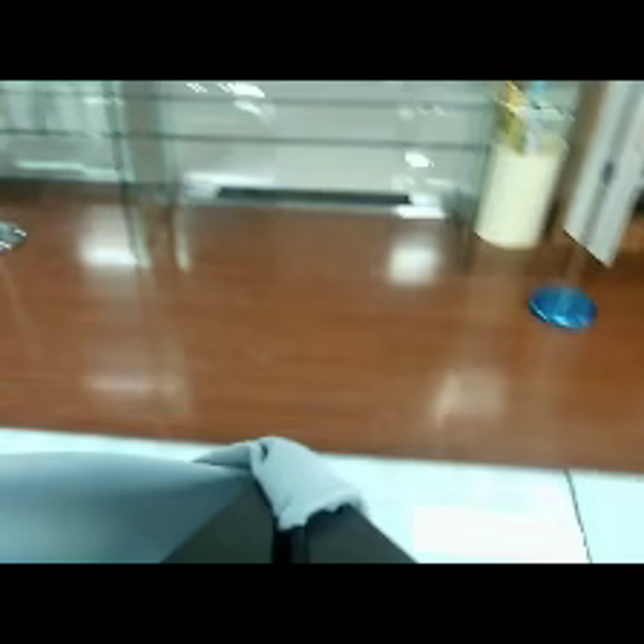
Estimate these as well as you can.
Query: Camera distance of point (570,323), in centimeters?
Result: About 109.7 cm.
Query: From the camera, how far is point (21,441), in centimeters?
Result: About 92.9 cm.
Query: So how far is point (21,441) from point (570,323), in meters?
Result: About 0.881 m.
